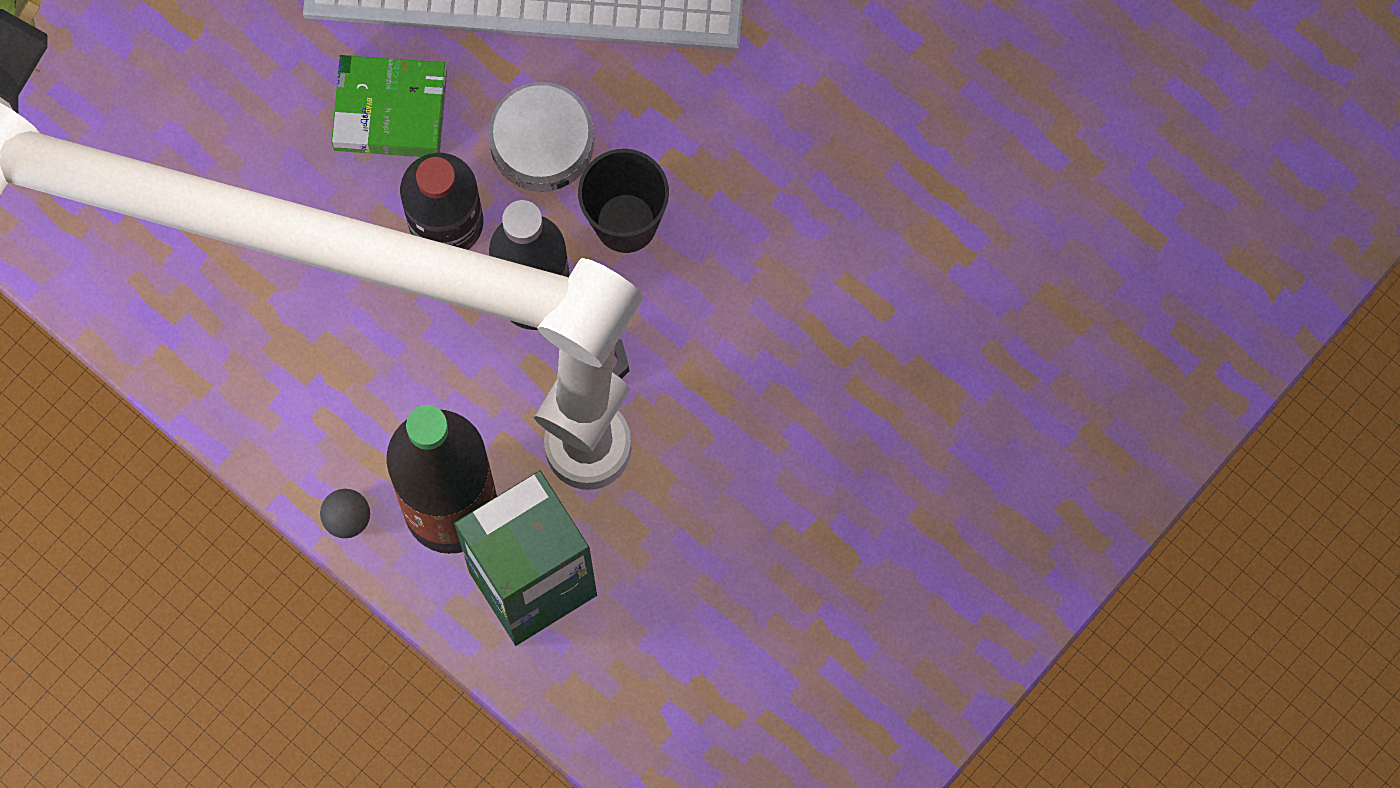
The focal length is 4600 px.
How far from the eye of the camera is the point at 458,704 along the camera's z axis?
4.30 meters

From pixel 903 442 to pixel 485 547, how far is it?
40.2 centimetres

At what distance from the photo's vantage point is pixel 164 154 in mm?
3752

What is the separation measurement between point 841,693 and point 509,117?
0.54 m

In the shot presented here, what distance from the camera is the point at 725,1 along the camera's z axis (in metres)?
3.76

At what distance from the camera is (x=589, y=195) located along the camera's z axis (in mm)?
3682

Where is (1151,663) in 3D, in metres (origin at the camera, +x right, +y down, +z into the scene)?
(0.423, 0.252, 4.308)

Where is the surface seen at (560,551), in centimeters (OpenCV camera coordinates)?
(-10.5, 11.9, 346.9)

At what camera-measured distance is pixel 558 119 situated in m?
3.72

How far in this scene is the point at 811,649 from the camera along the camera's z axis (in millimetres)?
3656

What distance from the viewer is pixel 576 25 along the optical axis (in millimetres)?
3760

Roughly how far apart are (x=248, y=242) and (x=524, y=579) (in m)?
0.38

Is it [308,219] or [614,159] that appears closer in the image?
[308,219]

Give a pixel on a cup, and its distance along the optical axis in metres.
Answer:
[624, 198], 3.737 metres

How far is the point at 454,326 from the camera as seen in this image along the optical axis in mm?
3718

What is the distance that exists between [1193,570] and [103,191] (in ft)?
4.66

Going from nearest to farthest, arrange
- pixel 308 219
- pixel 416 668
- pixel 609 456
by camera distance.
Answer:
pixel 308 219, pixel 609 456, pixel 416 668

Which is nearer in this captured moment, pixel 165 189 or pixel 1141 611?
pixel 165 189

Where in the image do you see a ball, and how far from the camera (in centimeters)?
[345,513], 364.4 centimeters
